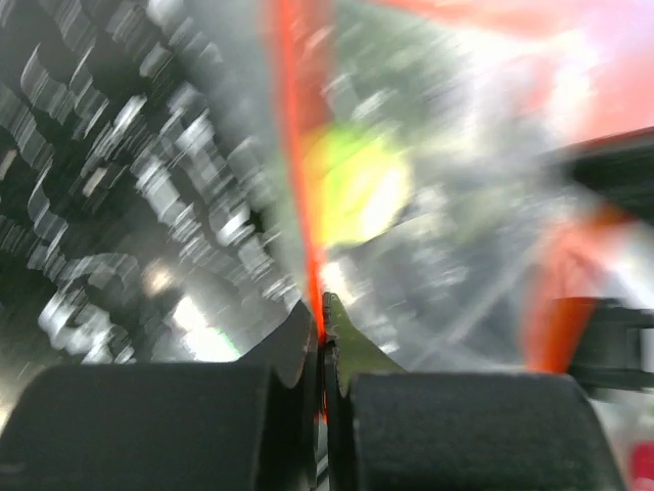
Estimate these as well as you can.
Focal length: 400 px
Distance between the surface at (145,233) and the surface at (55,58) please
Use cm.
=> ~13.5 centimetres.
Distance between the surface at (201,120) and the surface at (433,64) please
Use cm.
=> ~25.7 centimetres.
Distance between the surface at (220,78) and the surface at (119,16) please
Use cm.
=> ~8.2 centimetres.
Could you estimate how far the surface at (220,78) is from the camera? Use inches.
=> ~13.1 inches.
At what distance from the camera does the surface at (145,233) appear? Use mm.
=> ~293 millimetres.
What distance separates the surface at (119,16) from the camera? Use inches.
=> ~11.7 inches.
